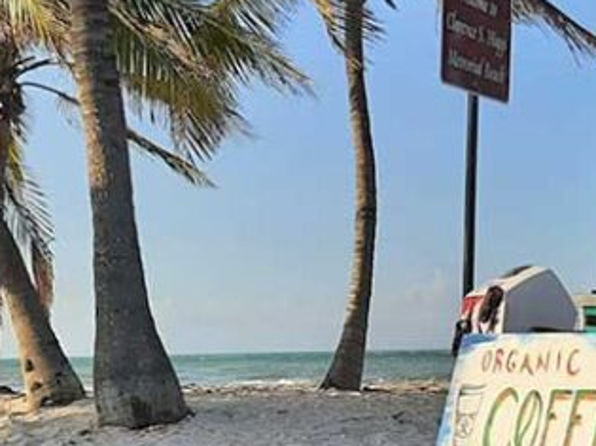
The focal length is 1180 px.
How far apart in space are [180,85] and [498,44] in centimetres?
827

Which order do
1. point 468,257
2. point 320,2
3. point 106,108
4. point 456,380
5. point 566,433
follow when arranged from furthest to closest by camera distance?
point 320,2 → point 106,108 → point 468,257 → point 456,380 → point 566,433

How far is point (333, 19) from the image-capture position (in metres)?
14.1

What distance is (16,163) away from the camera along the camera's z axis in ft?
69.7

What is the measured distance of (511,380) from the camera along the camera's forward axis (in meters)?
4.90

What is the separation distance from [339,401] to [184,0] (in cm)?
556

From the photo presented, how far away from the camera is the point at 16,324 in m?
13.2

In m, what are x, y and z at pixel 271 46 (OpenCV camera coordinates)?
(-0.36, -2.48, 16.86)

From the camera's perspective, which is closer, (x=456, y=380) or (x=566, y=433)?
(x=566, y=433)

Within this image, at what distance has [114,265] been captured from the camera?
10.5 meters

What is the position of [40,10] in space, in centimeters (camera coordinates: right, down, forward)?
(-239, -198, 1136)

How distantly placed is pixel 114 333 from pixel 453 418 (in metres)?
5.62

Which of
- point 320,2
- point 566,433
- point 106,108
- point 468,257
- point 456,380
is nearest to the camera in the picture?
point 566,433

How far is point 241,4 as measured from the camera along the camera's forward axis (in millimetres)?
17447

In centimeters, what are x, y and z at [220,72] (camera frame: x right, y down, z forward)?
(-102, -199, 1596)

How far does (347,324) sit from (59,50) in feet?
17.5

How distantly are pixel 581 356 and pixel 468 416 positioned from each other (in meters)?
0.82

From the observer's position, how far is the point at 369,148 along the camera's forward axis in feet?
52.8

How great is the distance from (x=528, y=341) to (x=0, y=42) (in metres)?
14.7

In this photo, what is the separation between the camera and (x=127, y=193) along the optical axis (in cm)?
1069

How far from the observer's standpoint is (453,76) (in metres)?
7.67

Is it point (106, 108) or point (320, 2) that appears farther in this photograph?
point (320, 2)

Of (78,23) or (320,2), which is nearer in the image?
(78,23)
